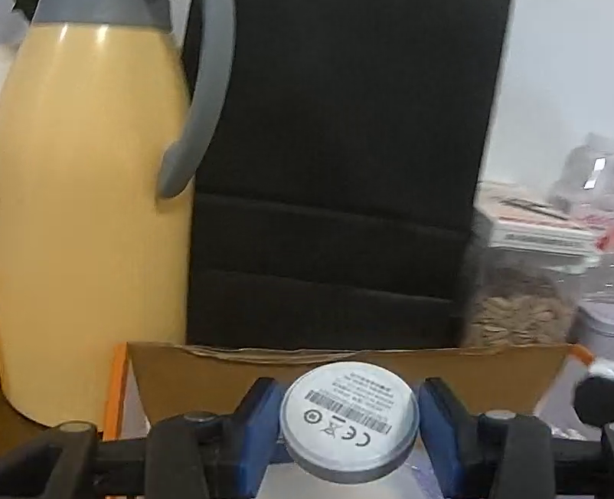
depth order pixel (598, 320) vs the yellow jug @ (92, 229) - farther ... pixel (598, 320)
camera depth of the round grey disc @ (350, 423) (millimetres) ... 132
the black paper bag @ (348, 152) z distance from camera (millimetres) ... 450
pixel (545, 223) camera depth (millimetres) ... 432
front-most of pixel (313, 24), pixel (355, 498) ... pixel (355, 498)
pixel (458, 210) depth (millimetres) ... 457
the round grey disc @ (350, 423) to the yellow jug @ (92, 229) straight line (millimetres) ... 224
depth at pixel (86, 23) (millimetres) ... 286
